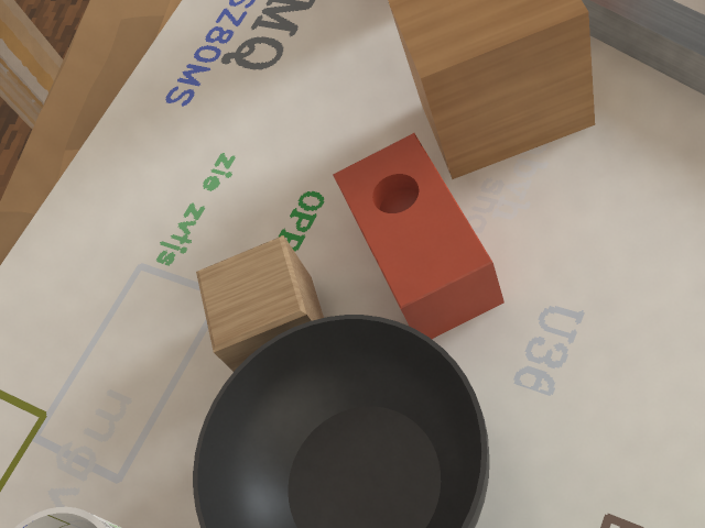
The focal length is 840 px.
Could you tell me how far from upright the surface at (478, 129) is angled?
0 degrees
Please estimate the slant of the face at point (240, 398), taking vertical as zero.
10 degrees
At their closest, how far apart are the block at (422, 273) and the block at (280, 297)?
0.025 m
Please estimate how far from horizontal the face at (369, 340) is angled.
73 degrees
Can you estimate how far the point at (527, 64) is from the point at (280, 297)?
0.113 m
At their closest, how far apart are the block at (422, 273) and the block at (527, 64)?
0.007 m
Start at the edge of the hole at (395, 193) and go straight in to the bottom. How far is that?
0.010 m
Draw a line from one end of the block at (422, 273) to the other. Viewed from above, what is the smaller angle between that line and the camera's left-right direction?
68 degrees
